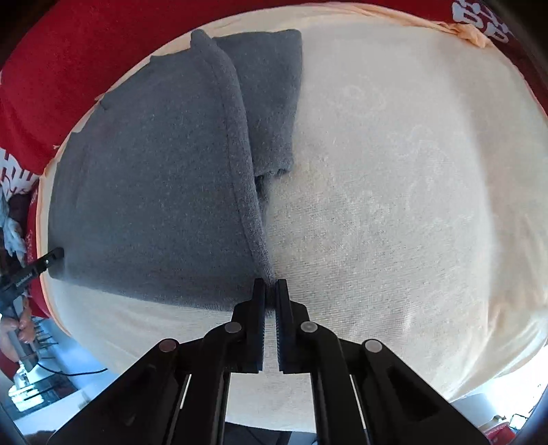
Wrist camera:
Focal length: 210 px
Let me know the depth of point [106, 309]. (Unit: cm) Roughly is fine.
I'd estimate 17 cm.
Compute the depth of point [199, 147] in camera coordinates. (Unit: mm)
Around 134 mm.
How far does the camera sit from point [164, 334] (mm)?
About 151 mm from the camera.
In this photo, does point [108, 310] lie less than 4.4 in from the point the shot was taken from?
No.
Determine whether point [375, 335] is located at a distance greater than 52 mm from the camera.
Yes.
